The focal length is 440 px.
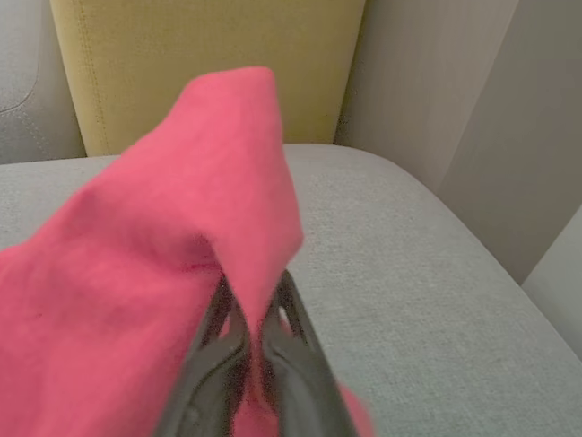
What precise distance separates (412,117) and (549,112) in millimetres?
120

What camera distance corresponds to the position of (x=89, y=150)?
1.655 ft

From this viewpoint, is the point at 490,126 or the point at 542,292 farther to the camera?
the point at 542,292

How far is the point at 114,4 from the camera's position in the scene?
0.377 meters

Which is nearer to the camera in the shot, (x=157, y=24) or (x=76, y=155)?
(x=157, y=24)

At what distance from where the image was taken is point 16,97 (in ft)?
1.565

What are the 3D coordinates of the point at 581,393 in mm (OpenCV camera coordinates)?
(154, 93, 239)

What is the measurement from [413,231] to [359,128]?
0.819 feet

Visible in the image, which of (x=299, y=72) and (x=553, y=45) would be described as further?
(x=299, y=72)

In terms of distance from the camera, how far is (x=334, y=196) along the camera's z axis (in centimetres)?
34.8

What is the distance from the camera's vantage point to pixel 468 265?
31.3cm

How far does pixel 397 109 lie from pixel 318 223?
0.225 meters

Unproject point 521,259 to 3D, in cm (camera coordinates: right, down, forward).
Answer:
(29.6, 5.4, 59.3)

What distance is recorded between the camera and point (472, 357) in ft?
0.808

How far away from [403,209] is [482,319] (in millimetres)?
111

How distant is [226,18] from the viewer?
1.350ft

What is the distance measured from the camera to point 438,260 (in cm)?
31.0

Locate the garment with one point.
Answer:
[80,319]
